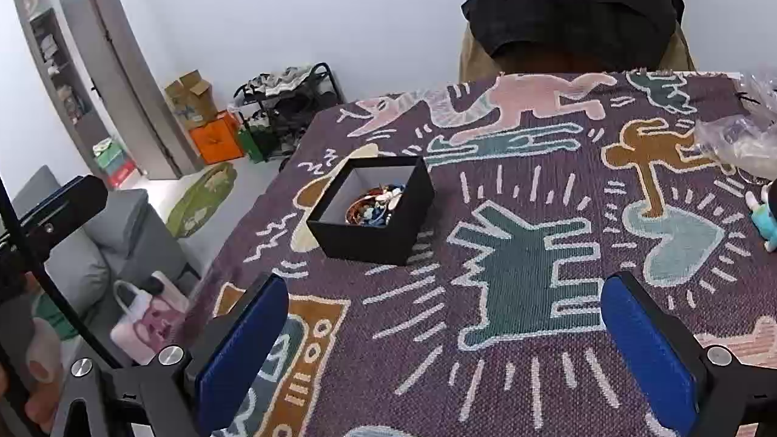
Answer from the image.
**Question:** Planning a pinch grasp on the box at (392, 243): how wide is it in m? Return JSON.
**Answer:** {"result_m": 0.13}

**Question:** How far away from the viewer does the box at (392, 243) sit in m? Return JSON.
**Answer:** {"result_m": 0.36}

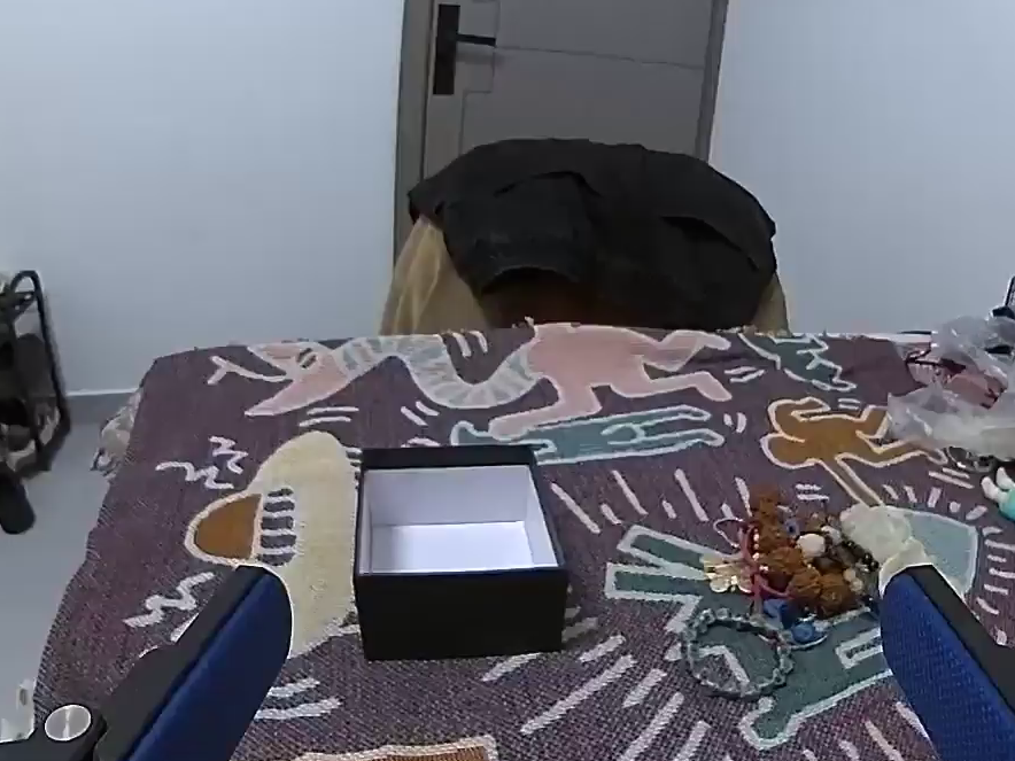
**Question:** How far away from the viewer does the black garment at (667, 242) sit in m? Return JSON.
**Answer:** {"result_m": 0.90}

